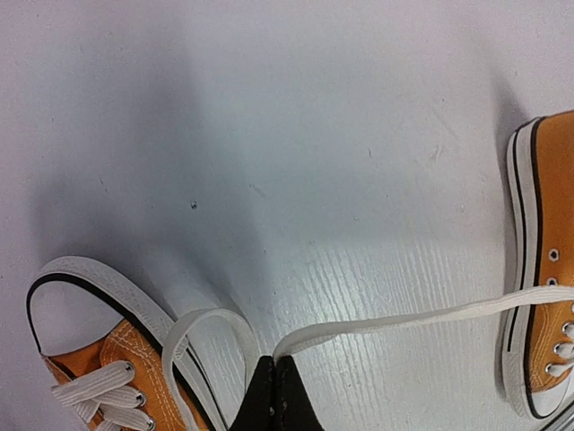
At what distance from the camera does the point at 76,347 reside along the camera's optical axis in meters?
0.125

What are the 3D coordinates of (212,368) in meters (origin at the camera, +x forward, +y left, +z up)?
(0.170, 0.042, -0.099)

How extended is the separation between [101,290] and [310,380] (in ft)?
0.447

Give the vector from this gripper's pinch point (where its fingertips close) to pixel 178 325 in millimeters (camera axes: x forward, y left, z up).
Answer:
(67, 58, -14)

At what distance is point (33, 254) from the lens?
0.164m

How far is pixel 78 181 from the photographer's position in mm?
168

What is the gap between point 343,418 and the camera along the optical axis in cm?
17.5

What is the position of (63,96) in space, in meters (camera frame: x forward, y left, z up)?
(0.168, 0.152, 0.080)

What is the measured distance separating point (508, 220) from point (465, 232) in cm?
4.5

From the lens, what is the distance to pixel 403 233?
0.180 metres

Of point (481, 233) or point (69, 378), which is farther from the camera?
point (481, 233)

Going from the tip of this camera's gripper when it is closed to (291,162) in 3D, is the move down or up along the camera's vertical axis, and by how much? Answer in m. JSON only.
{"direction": "up", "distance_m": 0.079}

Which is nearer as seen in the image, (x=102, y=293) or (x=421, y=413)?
(x=102, y=293)

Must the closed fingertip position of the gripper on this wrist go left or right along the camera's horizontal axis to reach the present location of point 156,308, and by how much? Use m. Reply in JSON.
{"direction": "left", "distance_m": 0.069}

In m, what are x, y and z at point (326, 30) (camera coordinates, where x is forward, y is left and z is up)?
(0.180, -0.031, 0.120)

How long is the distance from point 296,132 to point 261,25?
0.261 ft

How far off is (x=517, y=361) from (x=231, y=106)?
0.274 metres

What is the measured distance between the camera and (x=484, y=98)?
188 mm

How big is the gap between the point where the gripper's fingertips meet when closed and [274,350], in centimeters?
8.6

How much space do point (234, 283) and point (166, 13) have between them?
187 mm

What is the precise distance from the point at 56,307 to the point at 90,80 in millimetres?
147

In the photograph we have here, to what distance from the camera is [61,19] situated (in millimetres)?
168

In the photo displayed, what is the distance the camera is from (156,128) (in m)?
0.172

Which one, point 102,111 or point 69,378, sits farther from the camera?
point 102,111

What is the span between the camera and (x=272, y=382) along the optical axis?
3.01 inches
